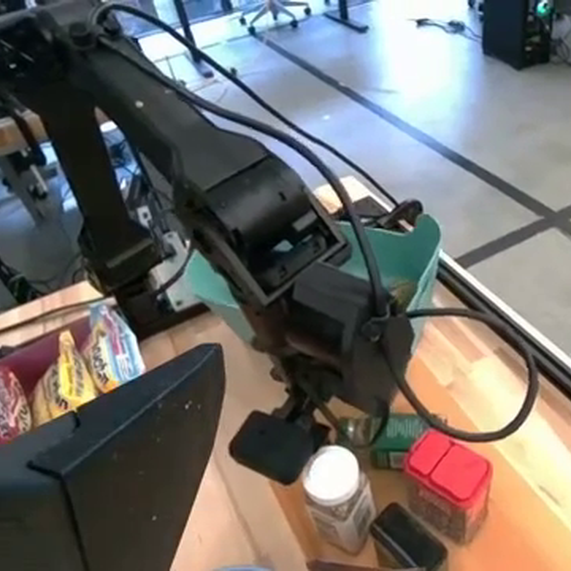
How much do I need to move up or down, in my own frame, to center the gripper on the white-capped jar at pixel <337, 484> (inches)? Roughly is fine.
9 in down
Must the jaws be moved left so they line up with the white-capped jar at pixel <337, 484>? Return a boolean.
true
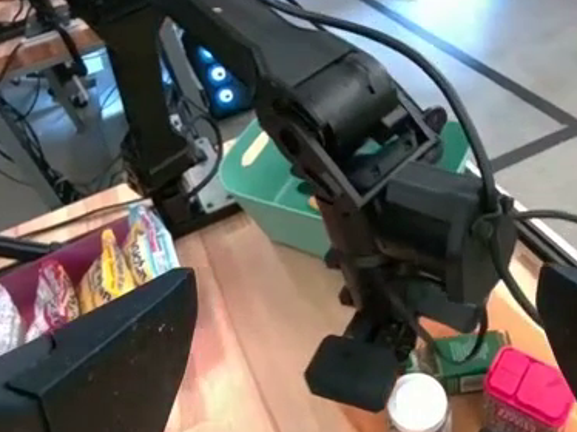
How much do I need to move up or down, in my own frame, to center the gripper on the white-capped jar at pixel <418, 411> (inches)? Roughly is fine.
9 in down
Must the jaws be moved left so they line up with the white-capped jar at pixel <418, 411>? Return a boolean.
false
